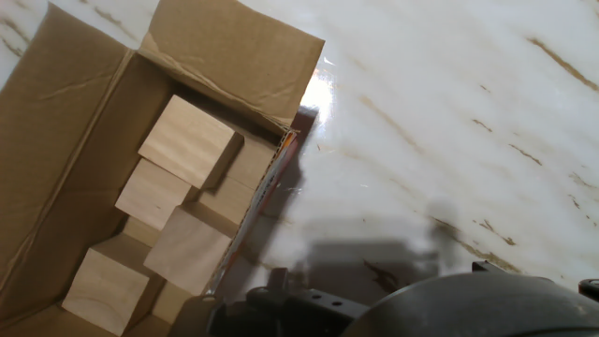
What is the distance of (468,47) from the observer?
16.63 inches

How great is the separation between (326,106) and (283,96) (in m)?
0.155

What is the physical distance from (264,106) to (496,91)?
0.264m

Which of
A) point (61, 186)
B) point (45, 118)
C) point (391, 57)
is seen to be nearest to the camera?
point (45, 118)

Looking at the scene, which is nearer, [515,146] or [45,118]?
[45,118]

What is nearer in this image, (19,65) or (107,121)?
(19,65)

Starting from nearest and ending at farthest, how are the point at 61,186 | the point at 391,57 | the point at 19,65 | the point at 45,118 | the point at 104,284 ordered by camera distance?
the point at 19,65 → the point at 45,118 → the point at 61,186 → the point at 104,284 → the point at 391,57

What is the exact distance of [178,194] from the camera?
14.69 inches

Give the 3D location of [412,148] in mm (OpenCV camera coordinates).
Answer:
(107, -22, 424)

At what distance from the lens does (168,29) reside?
272 millimetres

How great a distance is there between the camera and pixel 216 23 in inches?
10.23

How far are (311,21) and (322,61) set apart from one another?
41 millimetres

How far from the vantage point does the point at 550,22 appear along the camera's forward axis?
42.2cm

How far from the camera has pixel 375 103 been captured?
423 millimetres

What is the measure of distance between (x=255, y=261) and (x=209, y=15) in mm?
250

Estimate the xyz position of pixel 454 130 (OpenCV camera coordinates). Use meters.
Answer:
(0.149, -0.040, 0.424)

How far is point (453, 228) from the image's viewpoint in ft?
1.396

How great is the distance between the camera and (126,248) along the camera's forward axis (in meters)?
0.390

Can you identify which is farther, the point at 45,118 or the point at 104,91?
the point at 104,91

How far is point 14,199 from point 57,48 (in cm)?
9.2

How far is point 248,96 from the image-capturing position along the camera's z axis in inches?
10.90

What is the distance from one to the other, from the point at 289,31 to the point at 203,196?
8.54 inches

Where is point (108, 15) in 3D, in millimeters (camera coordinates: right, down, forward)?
(-196, -154, 422)
